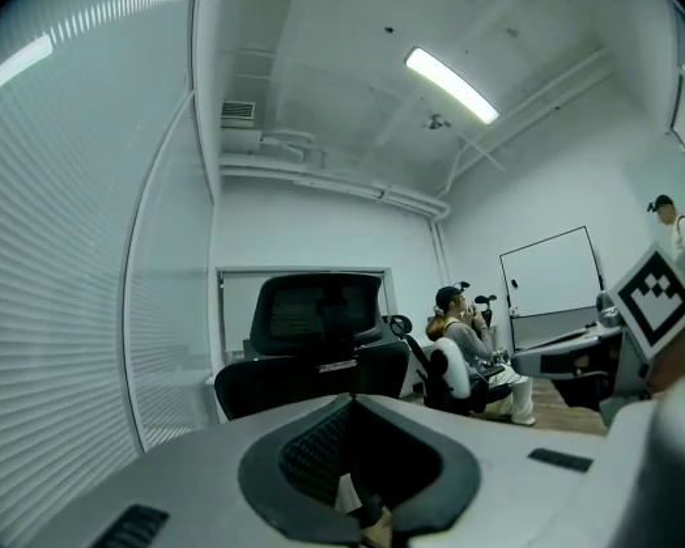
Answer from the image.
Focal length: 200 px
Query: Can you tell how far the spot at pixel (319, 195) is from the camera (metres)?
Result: Looks like 2.729 metres.
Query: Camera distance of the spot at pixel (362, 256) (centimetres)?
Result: I'd say 269.4 centimetres.
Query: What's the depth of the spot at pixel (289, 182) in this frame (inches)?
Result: Depth: 102.5 inches.
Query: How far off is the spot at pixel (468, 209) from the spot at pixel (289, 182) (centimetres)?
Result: roughly 293.6 centimetres
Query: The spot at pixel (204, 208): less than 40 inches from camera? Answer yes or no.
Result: no
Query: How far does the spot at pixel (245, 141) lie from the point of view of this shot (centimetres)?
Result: About 193.7 centimetres from the camera.
